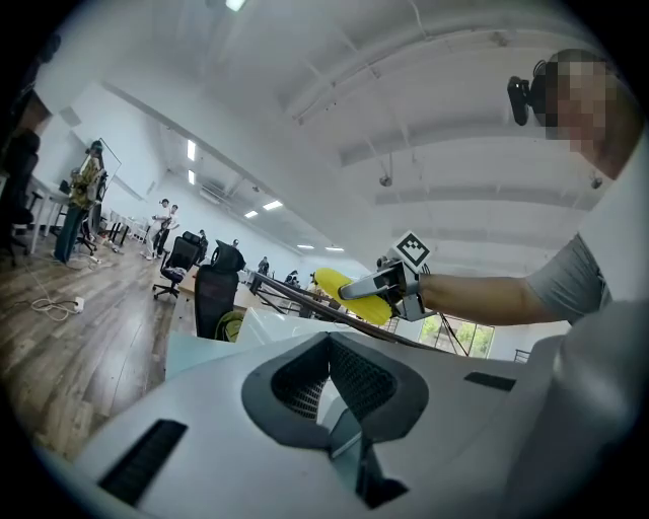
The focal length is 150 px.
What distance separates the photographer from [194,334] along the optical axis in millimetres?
1470

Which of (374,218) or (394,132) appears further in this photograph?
(374,218)

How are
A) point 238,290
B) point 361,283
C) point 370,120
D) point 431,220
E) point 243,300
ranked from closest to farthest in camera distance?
point 361,283 < point 243,300 < point 238,290 < point 370,120 < point 431,220

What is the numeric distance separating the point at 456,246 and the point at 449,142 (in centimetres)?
331.1

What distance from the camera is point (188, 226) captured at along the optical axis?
4360 mm

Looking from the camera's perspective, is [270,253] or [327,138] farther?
[270,253]

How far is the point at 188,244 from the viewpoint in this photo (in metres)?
2.147

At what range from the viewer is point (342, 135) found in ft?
7.214

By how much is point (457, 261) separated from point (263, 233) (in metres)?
7.501

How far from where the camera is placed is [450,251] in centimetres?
409.1

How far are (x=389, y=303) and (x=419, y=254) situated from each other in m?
0.105

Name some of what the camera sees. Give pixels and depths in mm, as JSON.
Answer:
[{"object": "corn cob", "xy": [371, 308], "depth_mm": 257}]

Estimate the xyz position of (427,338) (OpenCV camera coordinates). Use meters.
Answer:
(4.507, 3.512, 5.663)

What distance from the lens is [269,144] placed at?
1798 mm

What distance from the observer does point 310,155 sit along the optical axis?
231.7cm

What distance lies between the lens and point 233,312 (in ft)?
2.893

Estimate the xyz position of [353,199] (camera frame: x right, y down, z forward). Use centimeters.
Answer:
(61.8, -137.7, 332.4)

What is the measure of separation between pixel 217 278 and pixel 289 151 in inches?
86.43
